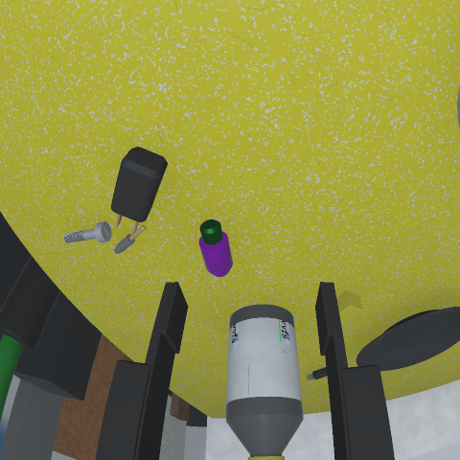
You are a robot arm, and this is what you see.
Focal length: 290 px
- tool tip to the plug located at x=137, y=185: 86 mm
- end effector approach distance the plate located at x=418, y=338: 78 mm
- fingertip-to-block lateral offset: Right by 80 mm
